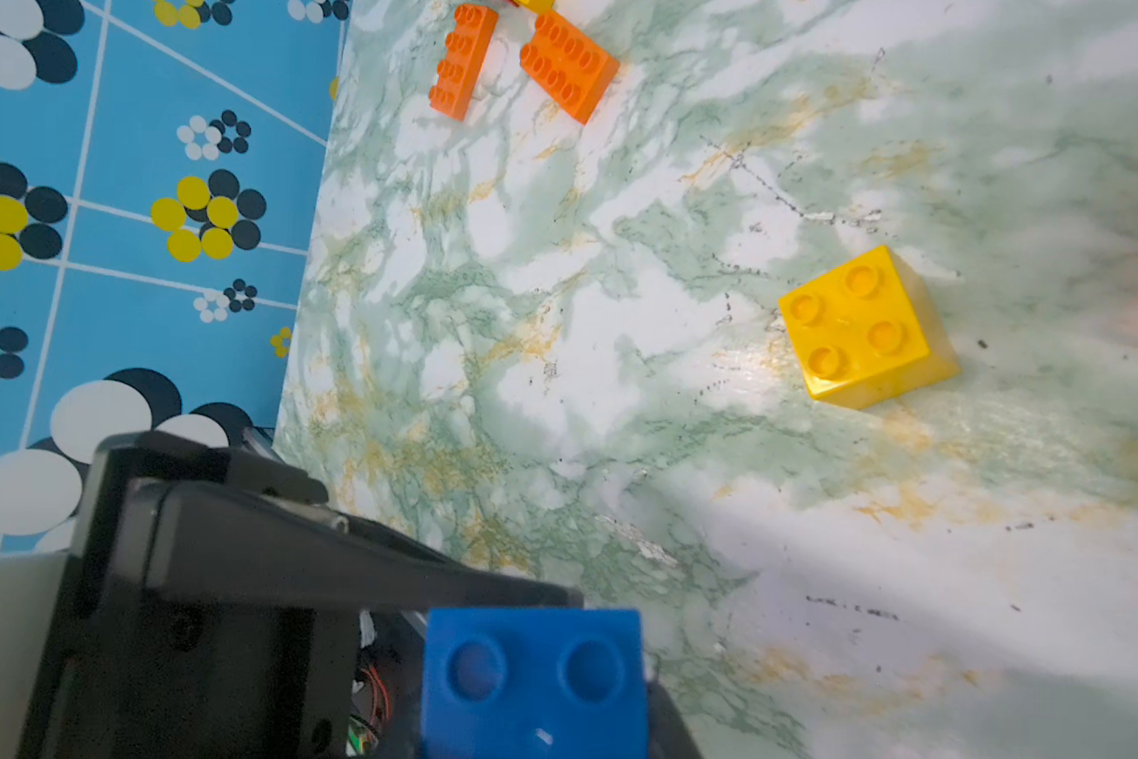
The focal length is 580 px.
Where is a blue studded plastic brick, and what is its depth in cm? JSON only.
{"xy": [537, 708], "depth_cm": 8.2}
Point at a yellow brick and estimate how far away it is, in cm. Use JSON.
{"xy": [867, 333], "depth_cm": 16.4}
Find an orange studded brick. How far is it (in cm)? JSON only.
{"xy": [472, 18], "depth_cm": 36.7}
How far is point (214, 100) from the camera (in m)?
0.552
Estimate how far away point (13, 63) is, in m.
0.465
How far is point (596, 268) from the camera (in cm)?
28.6
